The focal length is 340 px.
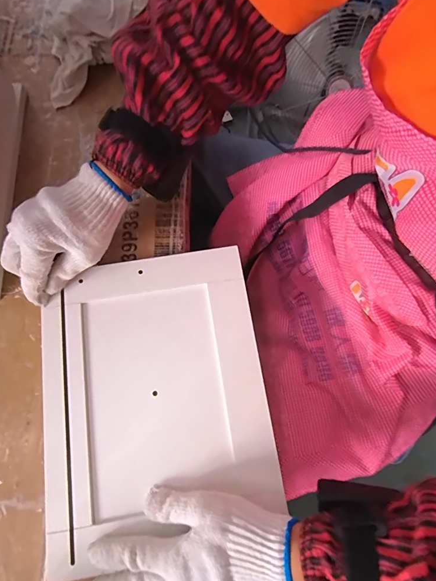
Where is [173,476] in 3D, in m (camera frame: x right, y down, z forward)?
(-0.042, 0.177, 0.313)

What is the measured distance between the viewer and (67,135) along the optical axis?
446 mm

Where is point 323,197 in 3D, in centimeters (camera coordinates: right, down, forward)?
(12.9, -11.3, 41.7)

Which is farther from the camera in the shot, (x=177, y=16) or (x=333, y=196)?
(x=333, y=196)

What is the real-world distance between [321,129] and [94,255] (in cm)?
32.7

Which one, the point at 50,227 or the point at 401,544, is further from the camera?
the point at 50,227

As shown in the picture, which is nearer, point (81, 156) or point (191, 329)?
point (191, 329)

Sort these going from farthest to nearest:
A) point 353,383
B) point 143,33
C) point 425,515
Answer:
point 353,383
point 143,33
point 425,515

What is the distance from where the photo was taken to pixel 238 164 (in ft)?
1.717

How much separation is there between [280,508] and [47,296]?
30.8cm

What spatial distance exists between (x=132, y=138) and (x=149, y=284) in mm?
144

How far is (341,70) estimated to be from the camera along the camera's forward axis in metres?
1.005

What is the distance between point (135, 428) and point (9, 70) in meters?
0.498

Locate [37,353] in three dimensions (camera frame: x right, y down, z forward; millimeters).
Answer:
(-191, 68, 356)

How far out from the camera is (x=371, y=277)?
1.130 feet

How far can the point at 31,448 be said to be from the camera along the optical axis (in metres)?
0.326

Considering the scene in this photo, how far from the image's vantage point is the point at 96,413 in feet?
1.068

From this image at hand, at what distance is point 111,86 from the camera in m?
0.460

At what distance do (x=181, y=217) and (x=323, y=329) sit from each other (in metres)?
0.225

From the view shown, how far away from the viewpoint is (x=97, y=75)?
46.6cm

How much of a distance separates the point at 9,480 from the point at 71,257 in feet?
0.724

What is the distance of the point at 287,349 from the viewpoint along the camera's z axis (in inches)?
17.75

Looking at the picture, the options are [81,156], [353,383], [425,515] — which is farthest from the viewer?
[81,156]
